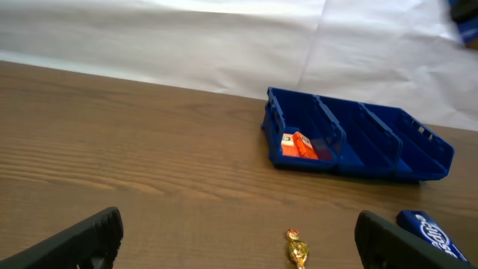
Tell me how far the end effector's fingertips are from the blue pack at (415,221). [metres] Tell me briefly.
Answer: About 0.337 meters from the blue pack at (415,221).
To get the tool pointing straight at the gold candy at (297,246), which way do I go and by how much? [metres] Answer in a sentence.
Answer: Translate 0.064 meters right and 0.157 meters down.
What's the along-axis gap between the gripper tips and the gold candy at (297,246)? [metres] Tell me briefly.
Answer: Approx. 0.118 meters.
